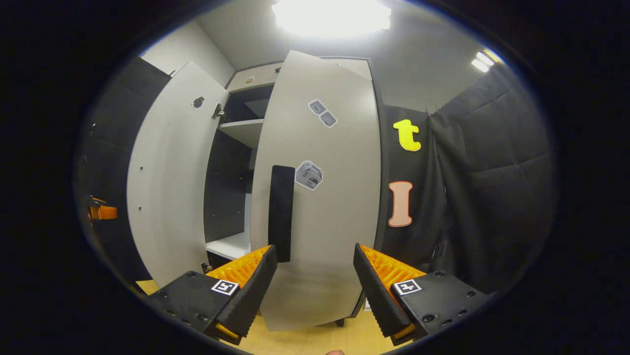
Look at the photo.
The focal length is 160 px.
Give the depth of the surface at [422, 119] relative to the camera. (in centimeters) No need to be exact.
93 cm
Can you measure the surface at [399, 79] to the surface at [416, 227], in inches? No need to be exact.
53 in
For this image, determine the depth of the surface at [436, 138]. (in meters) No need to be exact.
0.83 m
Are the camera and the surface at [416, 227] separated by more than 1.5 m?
no
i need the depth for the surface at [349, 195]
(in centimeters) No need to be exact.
29 cm
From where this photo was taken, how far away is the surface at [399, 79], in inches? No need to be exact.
37 in
